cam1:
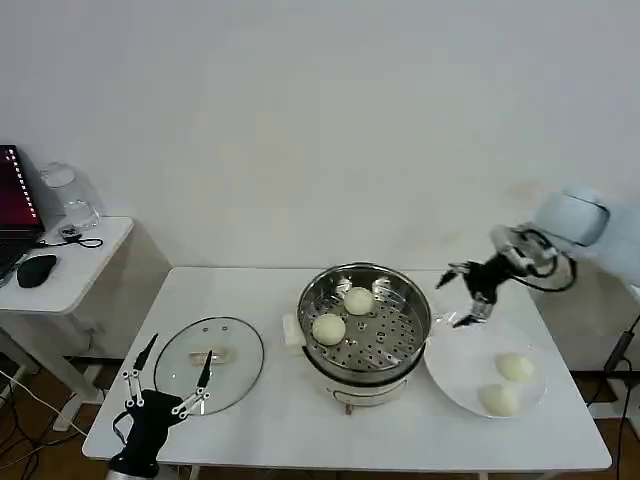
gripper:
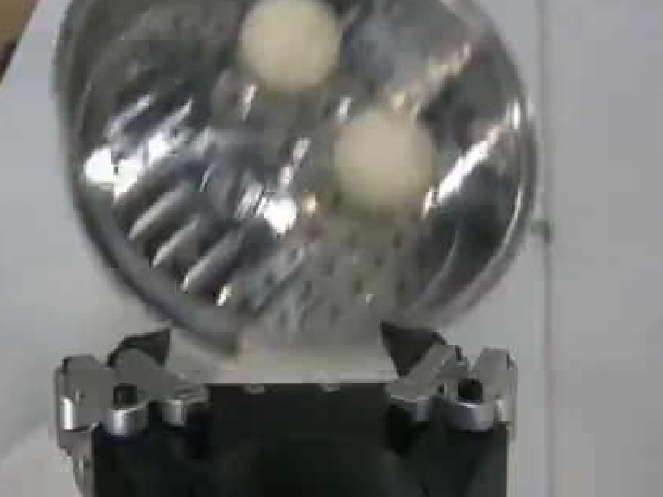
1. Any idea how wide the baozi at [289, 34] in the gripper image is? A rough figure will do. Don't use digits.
seven centimetres
